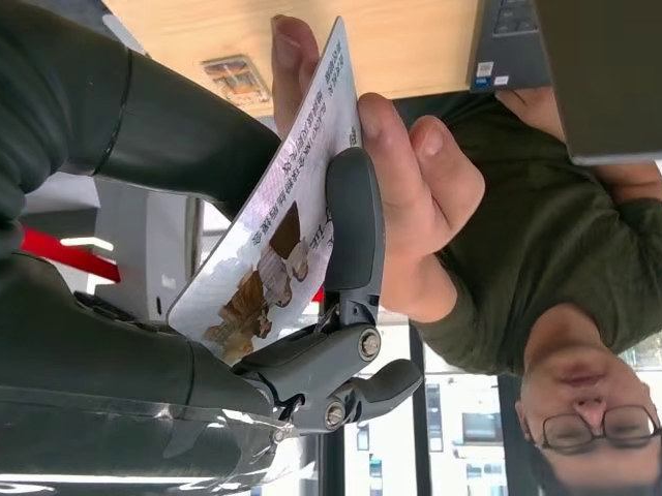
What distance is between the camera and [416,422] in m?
3.112

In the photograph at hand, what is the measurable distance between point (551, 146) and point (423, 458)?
2799 mm

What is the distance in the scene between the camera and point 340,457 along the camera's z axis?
3156mm

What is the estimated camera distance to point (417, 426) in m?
3.099

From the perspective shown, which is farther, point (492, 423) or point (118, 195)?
point (492, 423)

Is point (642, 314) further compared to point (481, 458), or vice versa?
point (481, 458)

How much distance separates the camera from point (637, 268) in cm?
66.2

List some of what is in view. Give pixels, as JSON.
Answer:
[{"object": "ID card", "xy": [281, 226]}]

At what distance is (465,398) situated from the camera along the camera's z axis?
10.115ft

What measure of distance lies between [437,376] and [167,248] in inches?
96.97

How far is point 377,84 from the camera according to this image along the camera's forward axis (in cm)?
55.9

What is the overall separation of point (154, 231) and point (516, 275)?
0.930 m

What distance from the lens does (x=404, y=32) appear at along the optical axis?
476 millimetres

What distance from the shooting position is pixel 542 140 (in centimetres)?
75.7

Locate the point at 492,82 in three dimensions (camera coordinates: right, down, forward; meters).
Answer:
(0.196, -0.201, 0.539)

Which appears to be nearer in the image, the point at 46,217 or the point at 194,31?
the point at 194,31

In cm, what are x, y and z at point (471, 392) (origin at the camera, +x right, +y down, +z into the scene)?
(98.2, 101.1, 309.0)

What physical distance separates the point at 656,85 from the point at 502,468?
10.511 ft
